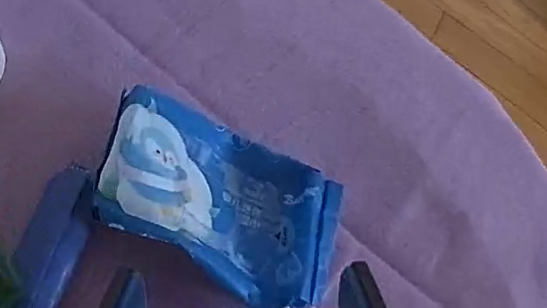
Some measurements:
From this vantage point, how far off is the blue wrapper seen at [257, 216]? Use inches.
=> 6.1 inches
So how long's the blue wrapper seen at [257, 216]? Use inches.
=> 2.8 inches
